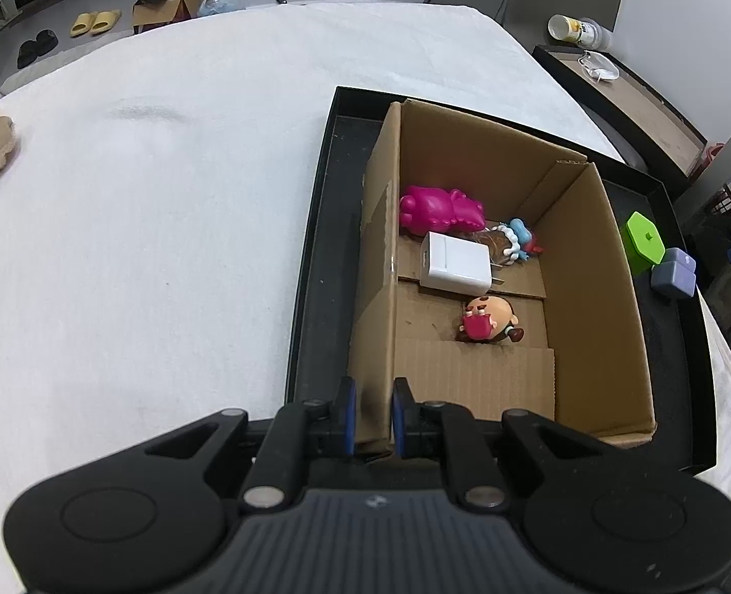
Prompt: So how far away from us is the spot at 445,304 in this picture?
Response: 25.9 cm

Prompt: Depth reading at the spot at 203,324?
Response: 23.5 cm

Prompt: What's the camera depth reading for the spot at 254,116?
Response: 32.5 cm

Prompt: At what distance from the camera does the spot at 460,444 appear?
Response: 7.7 cm

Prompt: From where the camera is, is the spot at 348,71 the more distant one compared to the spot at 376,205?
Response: yes

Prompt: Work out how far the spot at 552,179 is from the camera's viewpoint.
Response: 25.0 cm

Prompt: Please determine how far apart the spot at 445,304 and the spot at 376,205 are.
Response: 9.5 cm

